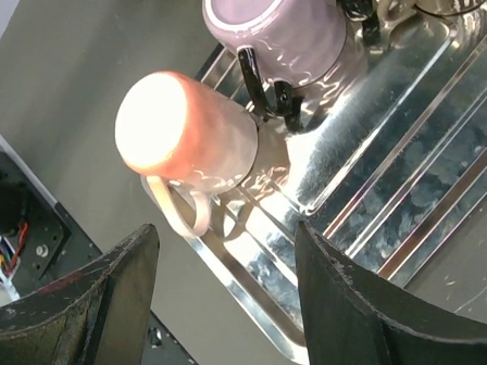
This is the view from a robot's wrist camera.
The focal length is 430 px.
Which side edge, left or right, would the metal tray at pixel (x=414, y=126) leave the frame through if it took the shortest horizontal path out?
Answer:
right
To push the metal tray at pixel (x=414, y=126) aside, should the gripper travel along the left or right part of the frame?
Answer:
right
